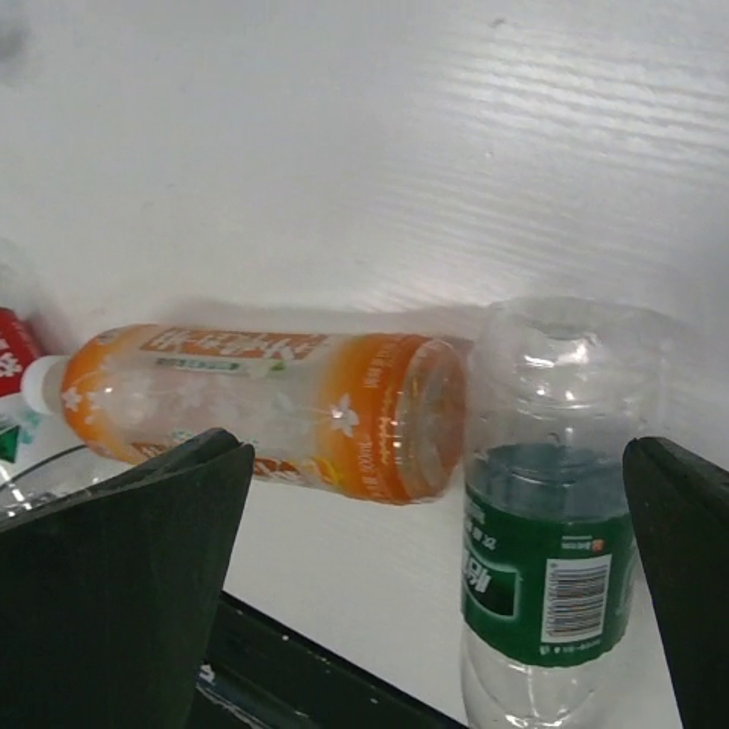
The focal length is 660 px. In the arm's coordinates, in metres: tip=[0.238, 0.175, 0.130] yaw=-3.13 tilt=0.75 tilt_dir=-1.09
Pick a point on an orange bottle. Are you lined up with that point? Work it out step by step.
Orange bottle: at (339, 401)
Going straight down, the gripper lands at: (523, 374)
Offset right in the image: about -0.062 m
Offset up in the image: about -0.013 m
Image right, in the arm's axes = (cos(yaw), sin(yaw)) = (cos(-3.13), sin(-3.13)) = (-1.000, -0.012)
Image up, in the arm's axes = (-sin(yaw), cos(yaw)) = (0.012, -1.000)
Move = offset right * image right + offset up * image up = -0.062 * (-1.000, -0.012) + (-0.013) * (0.012, -1.000) = (0.062, 0.014) m
New position = tip + move = (0.238, 0.175) + (0.062, 0.014) = (0.300, 0.189) m
Distance to move = sqrt(0.062^2 + 0.014^2) = 0.064 m
Lined up (within 0.02 m)? 0.064 >= 0.02, so no
